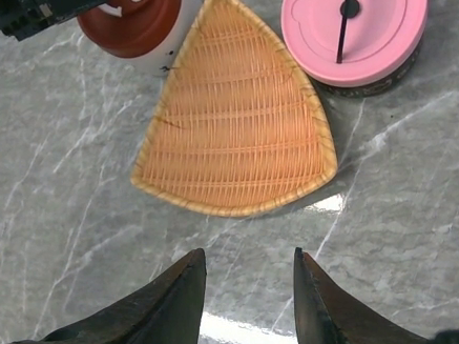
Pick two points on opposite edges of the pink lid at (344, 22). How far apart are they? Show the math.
True span ≈ 12.0 cm
Edges: (282, 22), (424, 22)
Apparent span = 424 - 282 = 142 px
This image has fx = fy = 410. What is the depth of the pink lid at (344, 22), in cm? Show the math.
Distance from the camera = focal length · true span / apparent span = 410 · 12.0 / 142 = 34.6 cm
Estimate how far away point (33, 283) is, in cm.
56.2
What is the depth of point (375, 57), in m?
0.342
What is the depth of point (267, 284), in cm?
43.8
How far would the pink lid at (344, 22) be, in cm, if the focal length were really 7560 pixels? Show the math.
Distance from the camera = focal length · true span / apparent span = 7560 · 12.0 / 142 = 638.9 cm
